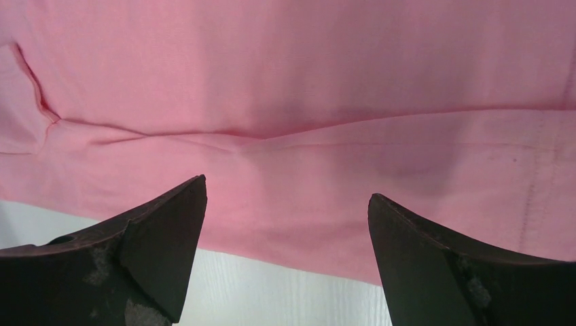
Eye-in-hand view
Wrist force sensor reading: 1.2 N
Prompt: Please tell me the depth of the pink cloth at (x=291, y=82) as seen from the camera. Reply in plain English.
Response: It's about 17.1 centimetres away.

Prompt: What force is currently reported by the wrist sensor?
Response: The wrist sensor reports a force of 1.2 N.

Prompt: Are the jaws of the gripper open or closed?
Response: The jaws of the gripper are open.

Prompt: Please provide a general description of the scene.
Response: A pink cloth with visible folds and seams fills most of the view, lying on a pale surface. Two black gripper fingers extend into the frame from the lower left and lower right, with a gap between them.

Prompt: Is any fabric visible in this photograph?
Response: Yes, there is.

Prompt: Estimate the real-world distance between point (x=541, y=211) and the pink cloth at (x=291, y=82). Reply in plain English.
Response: Close to 14.4 centimetres.

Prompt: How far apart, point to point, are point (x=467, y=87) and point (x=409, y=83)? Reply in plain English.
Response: Best guess: 2.6 centimetres.

